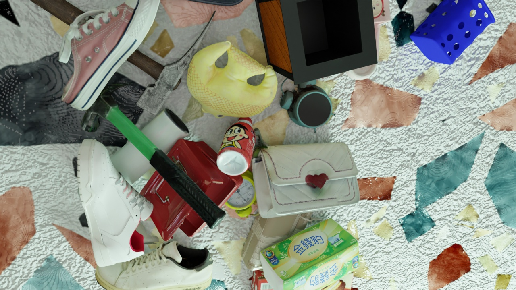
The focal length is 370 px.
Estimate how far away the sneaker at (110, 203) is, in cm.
64.2
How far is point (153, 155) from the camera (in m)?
0.607
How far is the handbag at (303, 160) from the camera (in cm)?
74.1
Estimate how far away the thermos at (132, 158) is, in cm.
70.2
